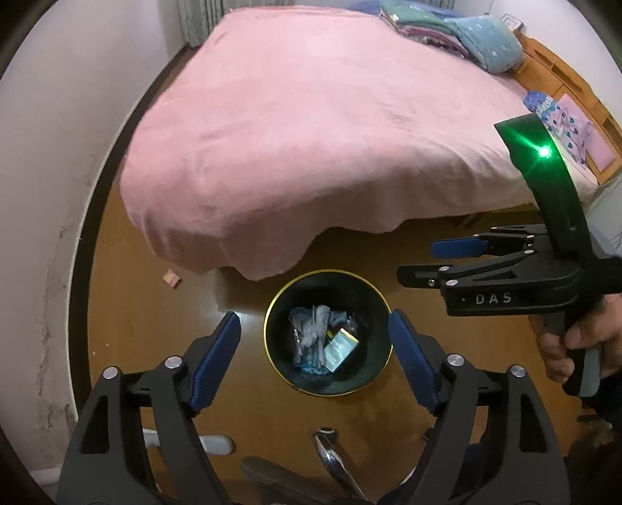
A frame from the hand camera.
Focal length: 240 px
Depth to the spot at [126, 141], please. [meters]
~0.89 meters.

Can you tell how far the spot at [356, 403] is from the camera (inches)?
~22 inches.

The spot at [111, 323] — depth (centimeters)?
~57 centimeters.

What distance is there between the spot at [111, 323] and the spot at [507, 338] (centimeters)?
~147 centimeters.

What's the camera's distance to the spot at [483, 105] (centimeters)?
~62 centimeters.

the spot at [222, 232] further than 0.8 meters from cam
No.

